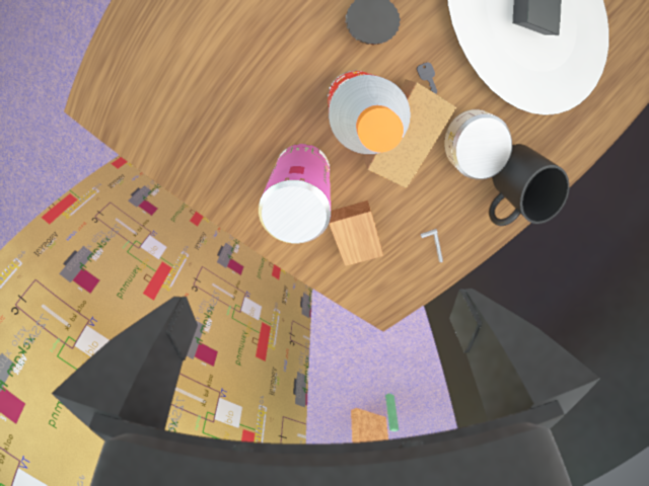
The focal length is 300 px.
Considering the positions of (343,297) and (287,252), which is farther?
(343,297)

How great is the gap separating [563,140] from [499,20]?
0.200 meters

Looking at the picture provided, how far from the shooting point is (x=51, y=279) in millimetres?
364

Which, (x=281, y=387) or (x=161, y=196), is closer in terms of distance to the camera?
(x=281, y=387)

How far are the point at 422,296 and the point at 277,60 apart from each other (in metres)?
0.424

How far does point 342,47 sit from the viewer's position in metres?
0.283

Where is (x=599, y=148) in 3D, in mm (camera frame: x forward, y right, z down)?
(325, 445, -153)

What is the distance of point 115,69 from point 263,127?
0.736 ft

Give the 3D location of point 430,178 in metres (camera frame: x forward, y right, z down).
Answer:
(0.374, 0.140, -0.085)

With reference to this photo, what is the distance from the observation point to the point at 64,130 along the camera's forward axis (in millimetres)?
1148

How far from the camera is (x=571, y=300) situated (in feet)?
1.554

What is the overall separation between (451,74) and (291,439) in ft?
2.201

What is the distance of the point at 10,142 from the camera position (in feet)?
3.689

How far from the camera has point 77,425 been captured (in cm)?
26.8

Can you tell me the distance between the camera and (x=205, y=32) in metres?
0.267

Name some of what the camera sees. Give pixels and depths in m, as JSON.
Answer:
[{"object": "hex key", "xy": [436, 242], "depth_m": 0.426}, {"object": "block", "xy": [355, 233], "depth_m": 0.387}, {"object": "cap", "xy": [372, 20], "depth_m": 0.250}, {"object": "bottle", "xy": [374, 119], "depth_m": 0.177}, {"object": "box", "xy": [416, 138], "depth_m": 0.297}, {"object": "can", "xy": [297, 195], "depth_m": 0.257}]

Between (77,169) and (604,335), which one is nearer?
(604,335)

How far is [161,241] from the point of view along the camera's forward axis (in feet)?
2.018
